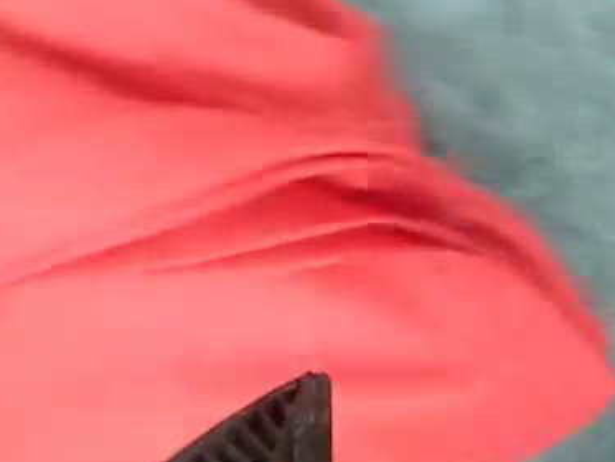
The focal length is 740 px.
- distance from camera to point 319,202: 16.1 cm
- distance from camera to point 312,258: 16.7 cm
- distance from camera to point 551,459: 18.4 cm
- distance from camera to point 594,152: 16.3 cm
